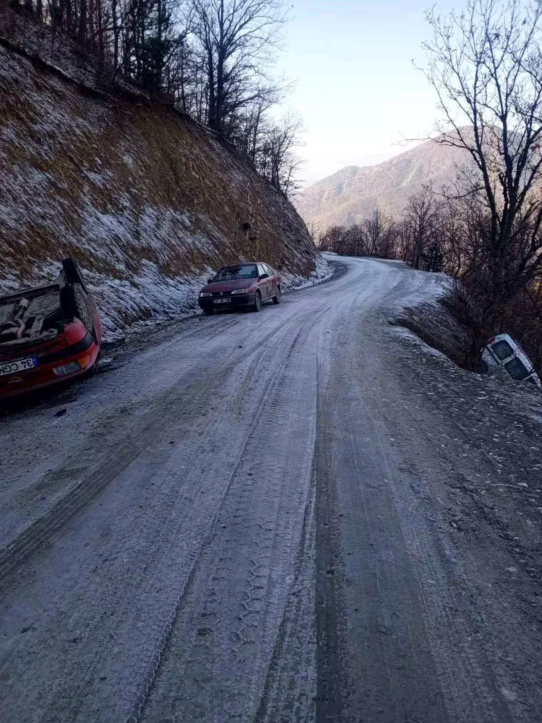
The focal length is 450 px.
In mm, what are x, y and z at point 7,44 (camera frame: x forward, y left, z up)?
(14627, 8520, 10231)

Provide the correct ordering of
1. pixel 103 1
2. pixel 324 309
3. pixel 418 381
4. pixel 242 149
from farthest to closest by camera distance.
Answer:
1. pixel 242 149
2. pixel 103 1
3. pixel 324 309
4. pixel 418 381

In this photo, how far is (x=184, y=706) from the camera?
1838 mm

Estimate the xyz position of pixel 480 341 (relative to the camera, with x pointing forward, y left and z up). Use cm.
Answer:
(1152, -530, 50)

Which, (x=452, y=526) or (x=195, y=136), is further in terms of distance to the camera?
(x=195, y=136)

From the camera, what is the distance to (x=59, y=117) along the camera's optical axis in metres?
15.0

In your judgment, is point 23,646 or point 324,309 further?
point 324,309

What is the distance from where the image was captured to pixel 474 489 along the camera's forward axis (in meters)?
3.56

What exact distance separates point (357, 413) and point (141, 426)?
2.34m

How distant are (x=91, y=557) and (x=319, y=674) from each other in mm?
1510

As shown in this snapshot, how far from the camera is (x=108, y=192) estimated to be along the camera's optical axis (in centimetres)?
1514

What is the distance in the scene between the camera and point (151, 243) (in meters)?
15.5

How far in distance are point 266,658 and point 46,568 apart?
144 centimetres

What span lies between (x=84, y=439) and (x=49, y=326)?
2.58 meters

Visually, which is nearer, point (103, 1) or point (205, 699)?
point (205, 699)

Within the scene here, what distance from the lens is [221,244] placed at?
68.1ft

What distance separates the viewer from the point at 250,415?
4.97m

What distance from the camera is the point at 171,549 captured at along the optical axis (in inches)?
111

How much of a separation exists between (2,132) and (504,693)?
1568cm

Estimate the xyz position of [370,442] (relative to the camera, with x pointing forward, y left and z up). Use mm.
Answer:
(4331, -946, -767)

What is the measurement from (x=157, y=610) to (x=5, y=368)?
4191 millimetres

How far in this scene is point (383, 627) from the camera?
2.24m

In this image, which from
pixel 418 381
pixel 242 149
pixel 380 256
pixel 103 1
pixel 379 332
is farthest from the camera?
pixel 380 256
